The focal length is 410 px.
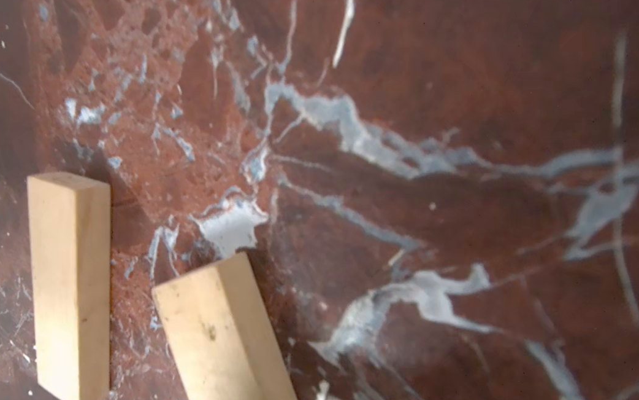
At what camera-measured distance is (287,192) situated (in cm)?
10.3

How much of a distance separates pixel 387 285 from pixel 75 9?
0.12 metres

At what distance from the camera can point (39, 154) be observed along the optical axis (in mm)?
138

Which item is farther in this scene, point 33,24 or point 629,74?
point 33,24

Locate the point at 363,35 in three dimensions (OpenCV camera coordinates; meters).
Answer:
(0.008, -0.031, 0.093)

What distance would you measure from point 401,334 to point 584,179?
4.3cm

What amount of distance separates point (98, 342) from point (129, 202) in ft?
0.16

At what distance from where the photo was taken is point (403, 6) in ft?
0.29

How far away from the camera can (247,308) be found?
0.331 feet

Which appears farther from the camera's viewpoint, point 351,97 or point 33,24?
point 33,24

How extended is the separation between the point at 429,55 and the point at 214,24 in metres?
0.05

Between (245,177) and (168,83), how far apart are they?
0.03 m

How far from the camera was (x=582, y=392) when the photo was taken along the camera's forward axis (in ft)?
0.28

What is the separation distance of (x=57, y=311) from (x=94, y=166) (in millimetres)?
47

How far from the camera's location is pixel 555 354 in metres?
0.09

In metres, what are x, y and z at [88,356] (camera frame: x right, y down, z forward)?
(-0.078, 0.050, 0.125)

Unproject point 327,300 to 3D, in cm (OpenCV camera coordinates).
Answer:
(0.1, 2.3, 10.2)

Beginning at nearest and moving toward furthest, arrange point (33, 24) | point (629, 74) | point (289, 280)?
point (629, 74) → point (289, 280) → point (33, 24)

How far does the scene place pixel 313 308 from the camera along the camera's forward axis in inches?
4.09

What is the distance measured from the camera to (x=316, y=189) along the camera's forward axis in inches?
3.95

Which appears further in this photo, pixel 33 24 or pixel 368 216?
pixel 33 24

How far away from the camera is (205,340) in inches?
3.90

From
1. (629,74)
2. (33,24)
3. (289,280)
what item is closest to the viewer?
(629,74)
